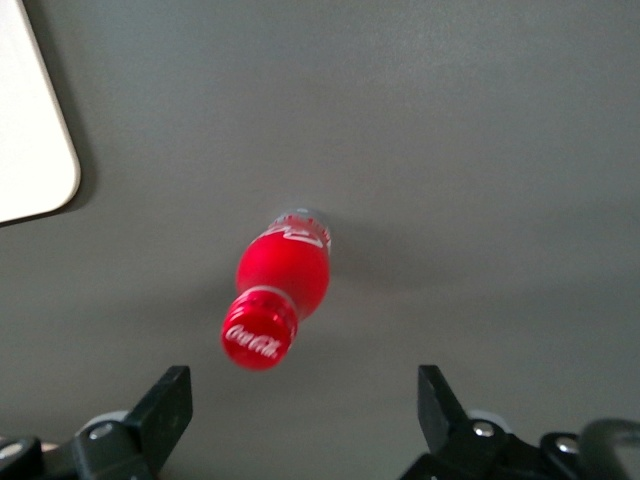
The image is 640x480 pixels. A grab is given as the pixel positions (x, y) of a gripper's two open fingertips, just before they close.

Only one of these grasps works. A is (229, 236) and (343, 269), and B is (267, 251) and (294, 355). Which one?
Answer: B

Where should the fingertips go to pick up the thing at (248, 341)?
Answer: [[213, 288], [321, 325]]

